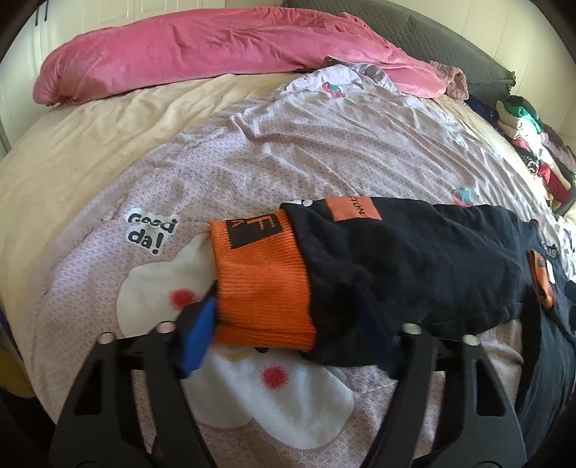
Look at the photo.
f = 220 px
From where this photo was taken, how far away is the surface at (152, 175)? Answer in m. 0.165
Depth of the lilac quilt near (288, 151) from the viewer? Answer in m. 0.204
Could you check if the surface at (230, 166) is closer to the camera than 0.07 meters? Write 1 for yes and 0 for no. 0
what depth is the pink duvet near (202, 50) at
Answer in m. 0.363
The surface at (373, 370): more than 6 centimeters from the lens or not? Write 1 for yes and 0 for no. 1
